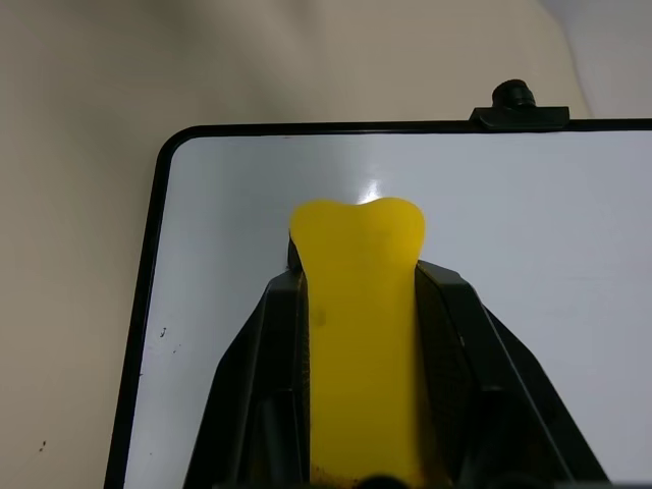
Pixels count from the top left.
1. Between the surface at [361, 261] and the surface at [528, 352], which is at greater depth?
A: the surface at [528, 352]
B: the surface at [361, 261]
B: the surface at [361, 261]
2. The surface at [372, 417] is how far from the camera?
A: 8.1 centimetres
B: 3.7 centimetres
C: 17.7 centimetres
A: 8.1 centimetres
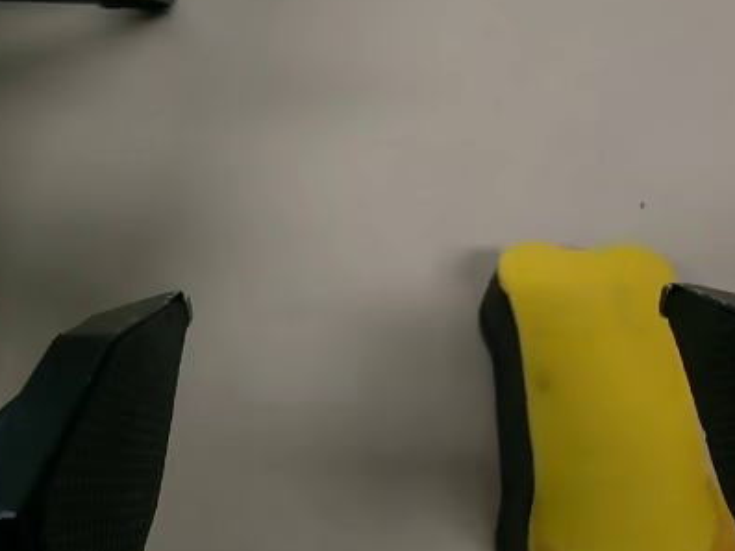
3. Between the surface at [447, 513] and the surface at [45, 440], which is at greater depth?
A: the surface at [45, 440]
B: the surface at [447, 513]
B: the surface at [447, 513]
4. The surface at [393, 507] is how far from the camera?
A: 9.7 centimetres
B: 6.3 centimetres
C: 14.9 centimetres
C: 14.9 centimetres
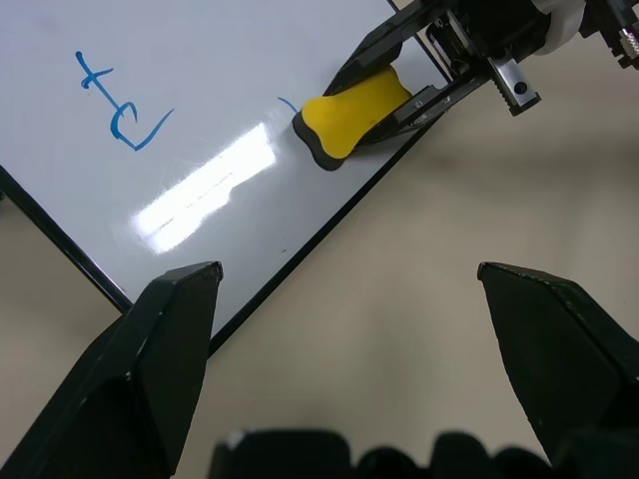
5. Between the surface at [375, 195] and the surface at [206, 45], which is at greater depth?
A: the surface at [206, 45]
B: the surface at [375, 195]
B: the surface at [375, 195]
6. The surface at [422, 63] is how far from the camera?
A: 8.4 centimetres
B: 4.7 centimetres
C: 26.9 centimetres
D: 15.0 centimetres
C: 26.9 centimetres
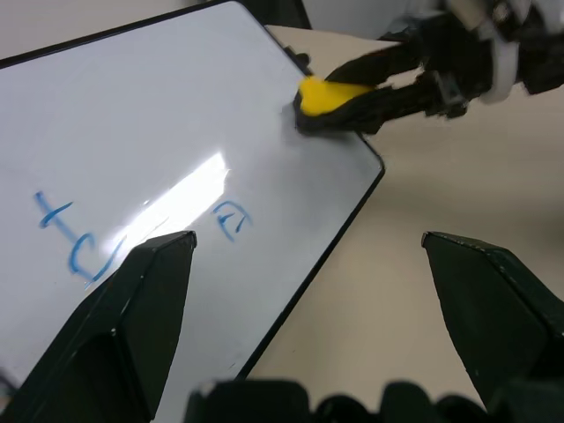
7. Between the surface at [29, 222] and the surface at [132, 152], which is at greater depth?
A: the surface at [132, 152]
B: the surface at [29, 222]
A: the surface at [132, 152]
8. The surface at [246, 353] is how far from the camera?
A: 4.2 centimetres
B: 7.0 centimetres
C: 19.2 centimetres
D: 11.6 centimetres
C: 19.2 centimetres
